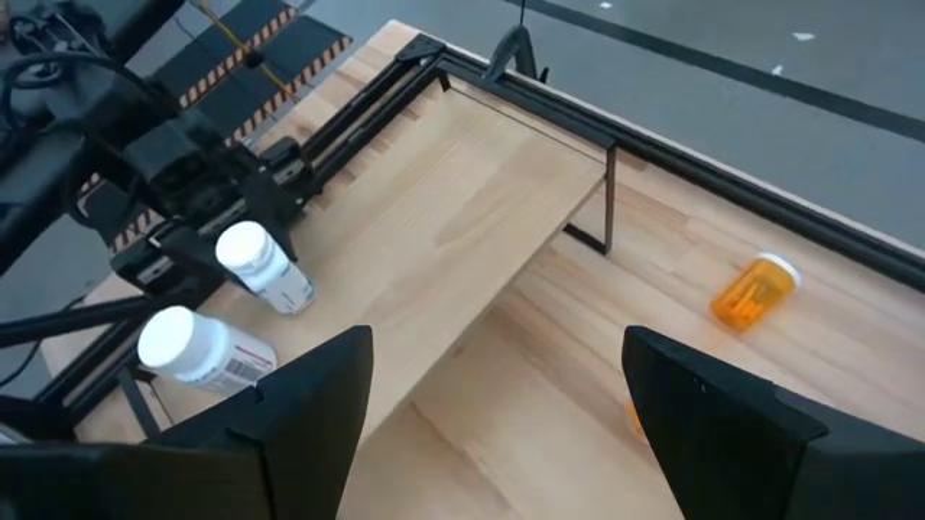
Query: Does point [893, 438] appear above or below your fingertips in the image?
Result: Below.
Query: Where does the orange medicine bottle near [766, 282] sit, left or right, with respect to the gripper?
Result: Right.
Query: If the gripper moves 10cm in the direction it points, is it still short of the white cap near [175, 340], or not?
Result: Yep.
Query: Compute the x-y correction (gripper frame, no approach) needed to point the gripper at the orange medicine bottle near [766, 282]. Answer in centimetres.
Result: 27.3cm to the right / 11.1cm down.
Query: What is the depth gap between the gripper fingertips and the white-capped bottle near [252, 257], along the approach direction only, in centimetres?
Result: 23.0cm.
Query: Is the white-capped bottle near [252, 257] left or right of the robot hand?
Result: Left.
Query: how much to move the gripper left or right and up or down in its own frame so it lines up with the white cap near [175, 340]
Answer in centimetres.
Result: 19.9cm to the left / 10.1cm down.
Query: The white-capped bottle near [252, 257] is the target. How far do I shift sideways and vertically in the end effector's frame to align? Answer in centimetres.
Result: 16.4cm to the left / 6.2cm down.
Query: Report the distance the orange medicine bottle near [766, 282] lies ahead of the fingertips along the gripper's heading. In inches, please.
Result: 11.8in.
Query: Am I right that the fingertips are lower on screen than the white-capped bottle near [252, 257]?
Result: Yep.
